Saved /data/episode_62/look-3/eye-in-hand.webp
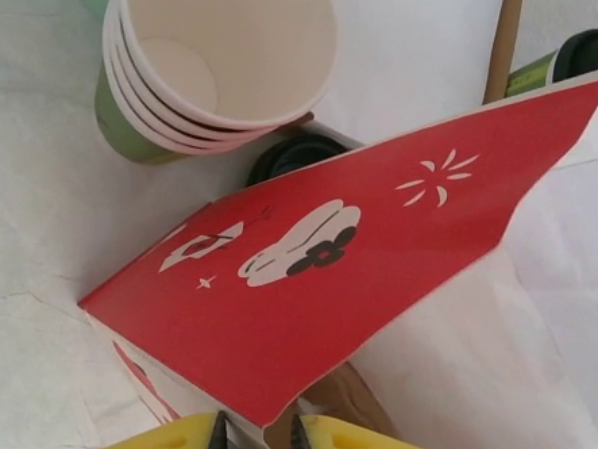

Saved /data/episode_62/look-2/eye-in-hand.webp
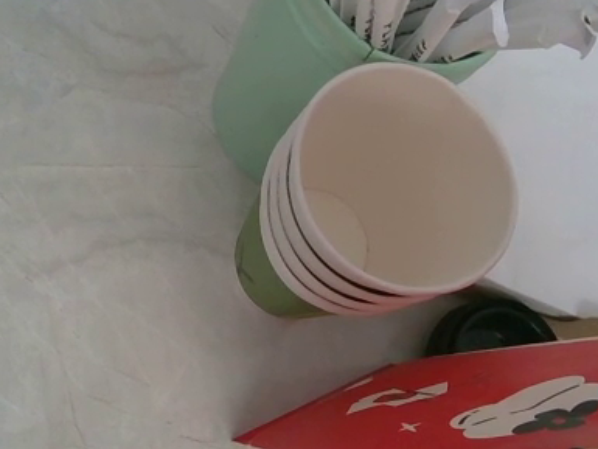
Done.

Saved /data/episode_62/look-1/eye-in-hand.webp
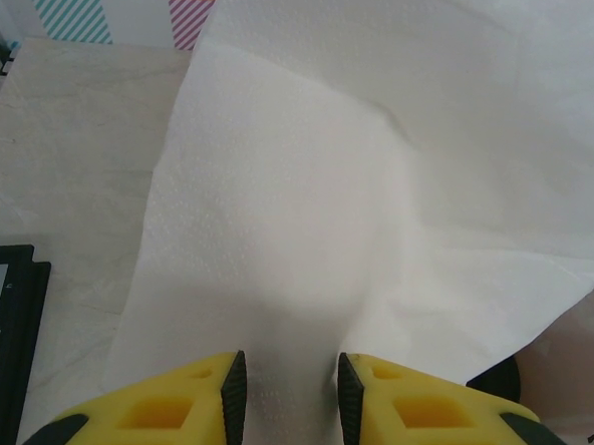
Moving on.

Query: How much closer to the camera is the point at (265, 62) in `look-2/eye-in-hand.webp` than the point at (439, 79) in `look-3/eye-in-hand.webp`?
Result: 11.1 centimetres
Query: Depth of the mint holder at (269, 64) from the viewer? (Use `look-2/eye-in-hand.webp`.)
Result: 28.5 centimetres
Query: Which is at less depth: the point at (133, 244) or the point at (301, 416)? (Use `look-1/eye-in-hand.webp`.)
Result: the point at (301, 416)
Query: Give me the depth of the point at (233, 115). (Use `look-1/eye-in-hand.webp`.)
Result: 10.5 centimetres
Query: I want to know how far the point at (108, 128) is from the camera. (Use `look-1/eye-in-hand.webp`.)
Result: 48.4 centimetres
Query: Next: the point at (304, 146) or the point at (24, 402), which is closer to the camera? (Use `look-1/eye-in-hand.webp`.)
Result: the point at (304, 146)
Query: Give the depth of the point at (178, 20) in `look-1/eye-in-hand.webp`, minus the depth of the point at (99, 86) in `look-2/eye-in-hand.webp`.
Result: 17.8 centimetres
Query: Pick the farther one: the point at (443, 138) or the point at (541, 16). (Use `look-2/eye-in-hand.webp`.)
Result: the point at (443, 138)
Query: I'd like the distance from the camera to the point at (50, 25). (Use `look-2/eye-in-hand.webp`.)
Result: 36.0 centimetres
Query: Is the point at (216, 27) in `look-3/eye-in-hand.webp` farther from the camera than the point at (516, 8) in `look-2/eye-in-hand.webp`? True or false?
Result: true
